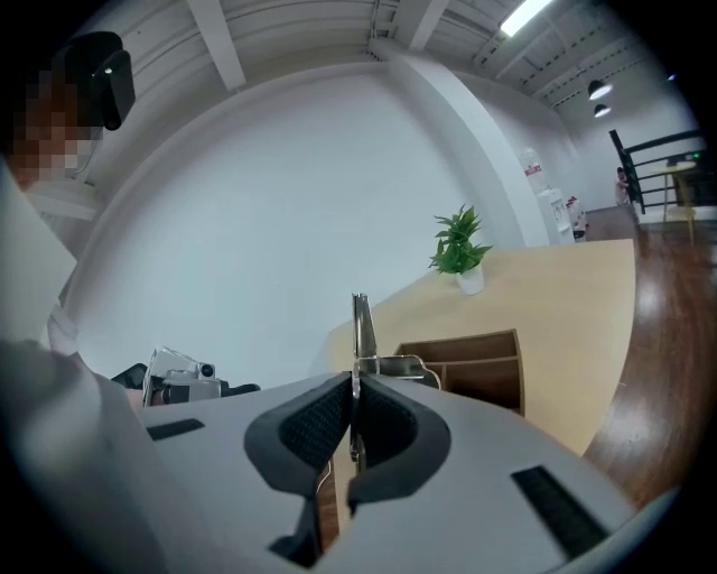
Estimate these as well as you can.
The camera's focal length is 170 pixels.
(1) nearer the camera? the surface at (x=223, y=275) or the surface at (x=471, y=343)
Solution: the surface at (x=471, y=343)
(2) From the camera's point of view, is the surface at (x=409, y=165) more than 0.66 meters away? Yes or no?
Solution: yes
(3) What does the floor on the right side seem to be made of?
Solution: It looks like dark reddish-brown wood or a wood-look laminate.
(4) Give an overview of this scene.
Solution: A wide, fisheye view looks past a gripper with dark fingers toward a pale wooden table against a white wall, with a green potted plant and a brown compartmented box on it. To the right, the room opens up with a wood-look floor, a water dispenser, a black railing and hanging lamps. Another device with a small camera is at the lower left, and part of a person, blurred out, is at the upper left.
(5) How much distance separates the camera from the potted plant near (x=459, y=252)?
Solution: 0.459 meters
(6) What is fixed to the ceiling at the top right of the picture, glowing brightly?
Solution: A long white light
